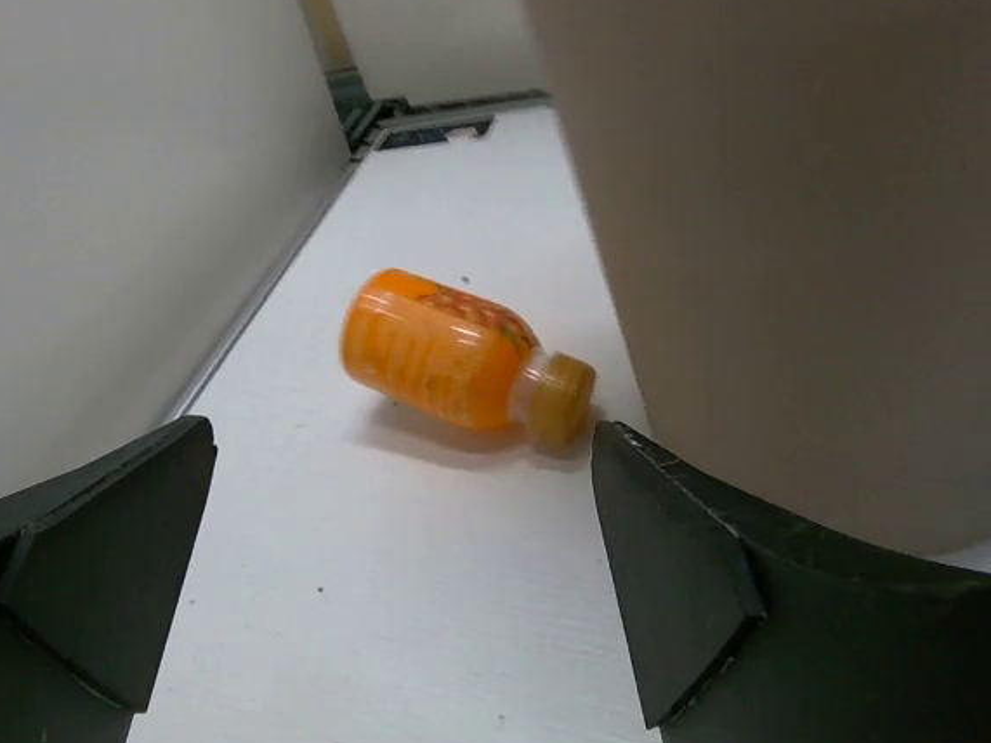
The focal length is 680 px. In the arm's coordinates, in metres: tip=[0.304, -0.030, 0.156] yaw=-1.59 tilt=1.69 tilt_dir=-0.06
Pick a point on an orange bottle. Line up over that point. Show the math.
Orange bottle: pixel (445, 351)
Where the gripper would land: (537, 686)
Error right in the picture: about -0.018 m
Error up in the picture: about 0.132 m
Picture right, in the arm's axes = (cos(yaw), sin(yaw)) = (cos(-1.59), sin(-1.59)) = (-0.019, -1.000)
Picture up, in the arm's axes = (-sin(yaw), cos(yaw)) = (1.000, -0.019)
Move = error right * picture right + error up * picture up = -0.018 * (-0.019, -1.000) + 0.132 * (1.000, -0.019) = (0.132, 0.015) m
Target = tip + move = (0.304, -0.030) + (0.132, 0.015) = (0.436, -0.015) m
Distance to move = sqrt(0.132^2 + 0.015^2) = 0.133 m
Lined up before moving (within 0.02 m)? 0.133 >= 0.02, so no
